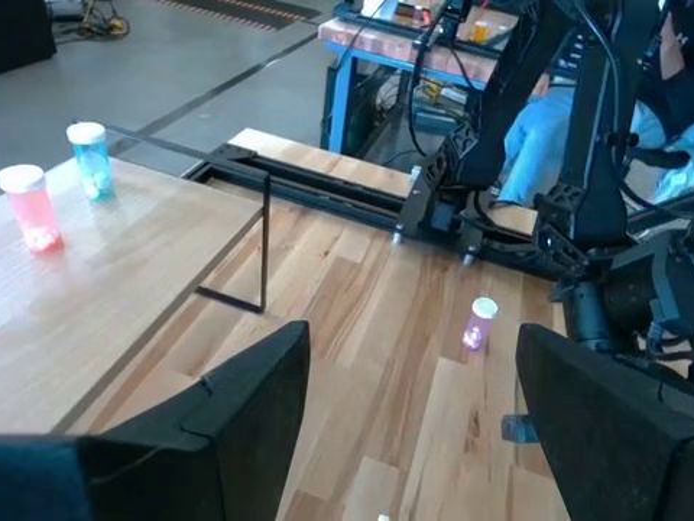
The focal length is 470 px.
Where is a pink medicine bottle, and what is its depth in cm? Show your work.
Location: (22, 180)
Edges: (17, 164), (41, 253)
Size in pixels = √((41 − 17)² + (253 − 164)²) = 92 px
Real size ≈ 6.8 cm
Distance = focal length × real size / size in pixels = 470 × 6.8 / 92 = 34.7 cm
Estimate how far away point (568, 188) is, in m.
0.45
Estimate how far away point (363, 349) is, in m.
0.52
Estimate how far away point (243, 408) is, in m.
0.07
